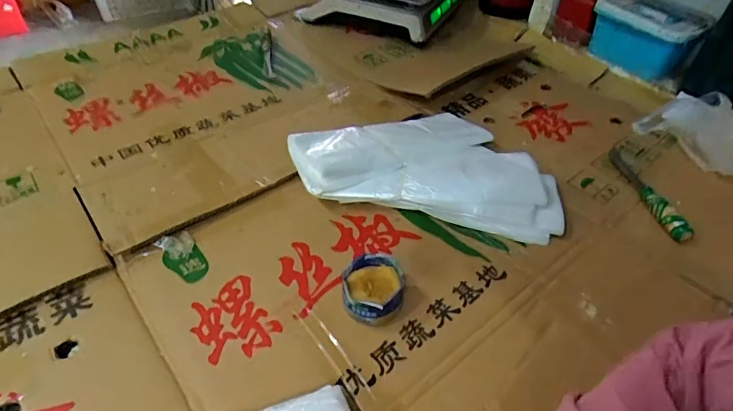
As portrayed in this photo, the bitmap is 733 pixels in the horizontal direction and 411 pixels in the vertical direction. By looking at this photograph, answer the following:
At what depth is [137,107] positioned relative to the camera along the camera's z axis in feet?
2.671

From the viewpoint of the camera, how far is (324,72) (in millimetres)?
925

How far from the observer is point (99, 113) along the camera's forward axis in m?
0.784

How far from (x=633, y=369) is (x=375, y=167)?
1.288 feet

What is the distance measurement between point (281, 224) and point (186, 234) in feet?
0.408

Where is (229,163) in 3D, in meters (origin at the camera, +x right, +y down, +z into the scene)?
(-0.212, -0.065, 0.689)

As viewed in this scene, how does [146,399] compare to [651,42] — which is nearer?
[146,399]

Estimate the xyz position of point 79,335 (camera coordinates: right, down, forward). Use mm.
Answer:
(-318, 144, 492)

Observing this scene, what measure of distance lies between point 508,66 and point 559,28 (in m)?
0.206

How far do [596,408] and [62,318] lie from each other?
0.548 m

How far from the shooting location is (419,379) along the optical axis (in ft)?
1.501

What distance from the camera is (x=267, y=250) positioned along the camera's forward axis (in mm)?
579

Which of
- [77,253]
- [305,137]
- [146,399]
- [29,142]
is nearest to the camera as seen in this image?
[146,399]

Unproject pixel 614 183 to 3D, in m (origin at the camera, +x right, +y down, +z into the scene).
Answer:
(0.387, -0.034, 0.694)

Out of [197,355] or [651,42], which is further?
[651,42]

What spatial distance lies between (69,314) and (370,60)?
70.1 centimetres

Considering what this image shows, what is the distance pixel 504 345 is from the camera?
0.492 meters

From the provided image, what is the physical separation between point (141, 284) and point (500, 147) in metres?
0.566

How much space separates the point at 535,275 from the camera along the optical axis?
563 millimetres

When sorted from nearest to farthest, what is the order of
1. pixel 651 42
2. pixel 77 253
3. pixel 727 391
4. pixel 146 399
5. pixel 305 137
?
pixel 727 391 → pixel 146 399 → pixel 77 253 → pixel 305 137 → pixel 651 42

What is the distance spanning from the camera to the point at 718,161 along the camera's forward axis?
2.323ft

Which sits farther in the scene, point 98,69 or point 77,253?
point 98,69

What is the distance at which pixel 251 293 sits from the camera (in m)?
0.533
